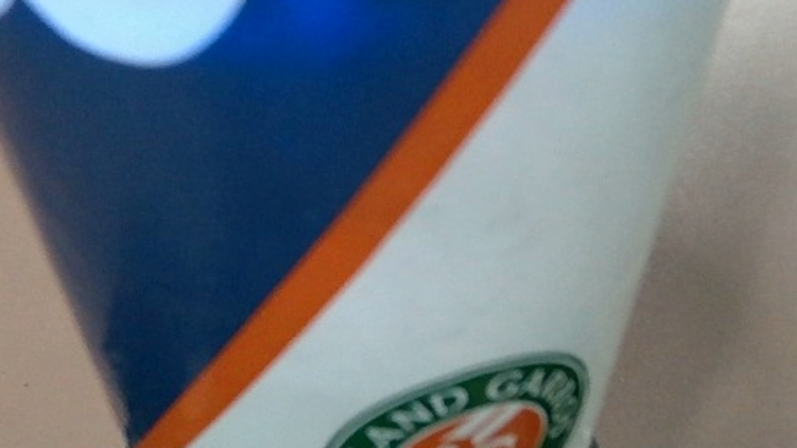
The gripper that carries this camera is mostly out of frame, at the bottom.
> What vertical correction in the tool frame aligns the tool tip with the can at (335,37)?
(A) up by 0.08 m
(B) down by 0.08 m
(A) up by 0.08 m
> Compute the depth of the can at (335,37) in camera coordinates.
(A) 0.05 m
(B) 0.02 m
(A) 0.05 m
